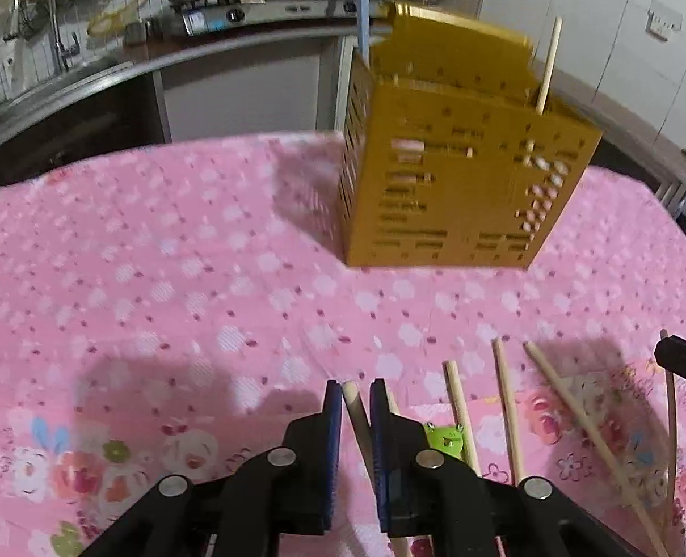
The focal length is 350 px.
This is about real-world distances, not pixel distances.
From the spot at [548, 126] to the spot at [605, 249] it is 8 in.
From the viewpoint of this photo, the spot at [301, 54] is 38 in away.
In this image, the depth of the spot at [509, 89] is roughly 8 in.
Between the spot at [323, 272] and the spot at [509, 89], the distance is 8 in.
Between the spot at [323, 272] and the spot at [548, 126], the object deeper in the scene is the spot at [323, 272].
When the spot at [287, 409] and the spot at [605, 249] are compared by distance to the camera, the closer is the spot at [287, 409].
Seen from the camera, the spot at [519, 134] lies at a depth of 7 in.
